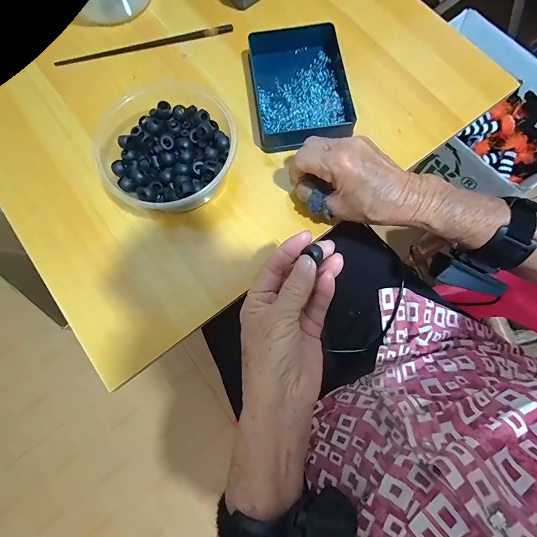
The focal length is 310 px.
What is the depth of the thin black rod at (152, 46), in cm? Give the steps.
Edge pixels: (54, 65), (232, 27)
Actual size ≈ 24.2 cm
Size in pixels = √((232 - 54)² + (65 - 27)²) = 182 px
Depth = focal length × actual size / size in pixels = 310 × 24.2 / 182 = 41.2 cm
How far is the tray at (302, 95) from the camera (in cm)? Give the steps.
Edge pixels: (278, 29), (296, 149)
Actual size ≈ 14.6 cm
Size in pixels = √((296 - 278)² + (149 - 29)²) = 121 px
Depth = focal length × actual size / size in pixels = 310 × 14.6 / 121 = 37.4 cm
